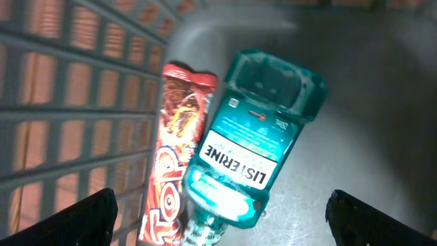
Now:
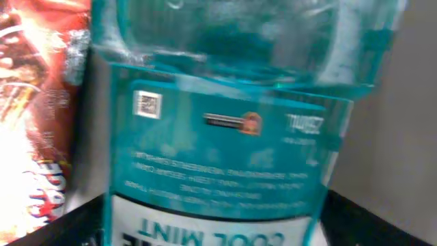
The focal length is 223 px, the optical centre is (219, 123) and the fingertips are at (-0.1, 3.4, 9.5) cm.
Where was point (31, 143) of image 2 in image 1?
[191, 134]
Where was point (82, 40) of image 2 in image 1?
[211, 97]
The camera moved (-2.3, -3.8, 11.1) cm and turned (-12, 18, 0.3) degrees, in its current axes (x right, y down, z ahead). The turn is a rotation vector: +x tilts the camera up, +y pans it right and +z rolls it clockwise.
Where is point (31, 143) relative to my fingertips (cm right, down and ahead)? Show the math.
In image 1: (191, 134)
Lens distortion: small
Without the rotation = (191, 134) rotated by (12, -18, -0.3) degrees = (113, 86)
Parallax in x = 113 - 31 = 82 px
Pixels from centre = 113 - 219 = -106 px
Depth = (focal length * move right - pixels from centre * move ahead) / parallax = (223 * (-2.3) - (-106) * 11.1) / 82 = (-512.9 - (-1176.6)) / 82 = 663.7 / 82 = 8.1 cm
Right of the camera = (x - centre x) * depth / focal length = (31 - 219) * 8.1 / 223 = -6.8 cm
Down from the camera = (y - centre y) * depth / focal length = (143 - 123) * 8.1 / 223 = 0.7 cm
Offset = (right, down, depth) - fingertips = (-6.8, 0.7, 8.1) - (-0.1, 3.4, 9.5) = (-6.7, -2.7, -1.4) cm
Between the fingers? no
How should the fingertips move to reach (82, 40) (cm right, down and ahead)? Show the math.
In image 1: (211, 97)
Lens distortion: small
Without the rotation = (211, 97) rotated by (12, -18, -0.3) degrees = (135, 44)
Parallax in x = 135 - 82 = 53 px
Pixels from centre = 135 - 219 = -84 px
Depth = (focal length * move right - pixels from centre * move ahead) / parallax = (223 * (-2.3) - (-84) * 11.1) / 53 = (-512.9 - (-932.4)) / 53 = 419.5 / 53 = 7.9 cm
Right of the camera = (x - centre x) * depth / focal length = (82 - 219) * 7.9 / 223 = -4.9 cm
Down from the camera = (y - centre y) * depth / focal length = (40 - 123) * 7.9 / 223 = -2.9 cm
Offset = (right, down, depth) - fingertips = (-4.9, -2.9, 7.9) - (-0.1, 3.4, 9.5) = (-4.8, -6.3, -1.6) cm
Between the fingers? no
